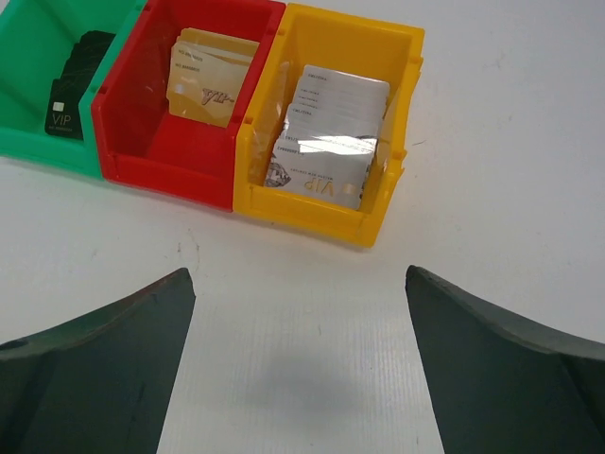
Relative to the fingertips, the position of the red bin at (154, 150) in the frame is higher.
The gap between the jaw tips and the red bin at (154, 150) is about 0.268 m.
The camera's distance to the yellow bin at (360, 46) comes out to 0.322 m.
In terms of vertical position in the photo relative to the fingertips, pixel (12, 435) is further down.
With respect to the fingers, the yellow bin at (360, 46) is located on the right.
